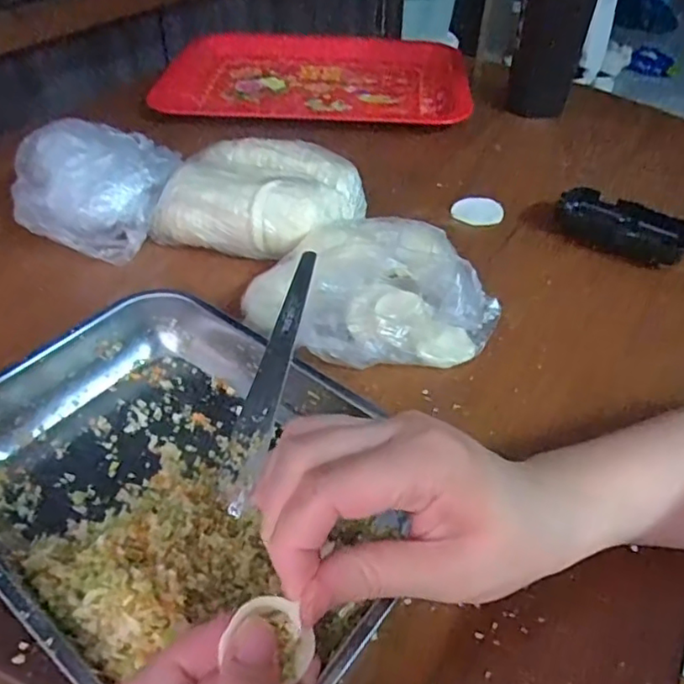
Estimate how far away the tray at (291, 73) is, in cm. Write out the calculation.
Endpoints: (149, 91), (473, 105)
Physical span ≈ 41.7 cm
Span in pixels = √((473 - 149)² + (105 - 91)²) = 324 px
Focal length ≈ 600 px
Distance from the camera = focal length · physical span / span in pixels = 600 · 41.7 / 324 = 77.2 cm
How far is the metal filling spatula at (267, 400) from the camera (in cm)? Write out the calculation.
Endpoints: (304, 253), (233, 518)
Physical span ≈ 16.4 cm
Span in pixels = √((304 - 233)² + (518 - 253)²) = 274 px
Distance from the camera = focal length · physical span / span in pixels = 600 · 16.4 / 274 = 35.9 cm
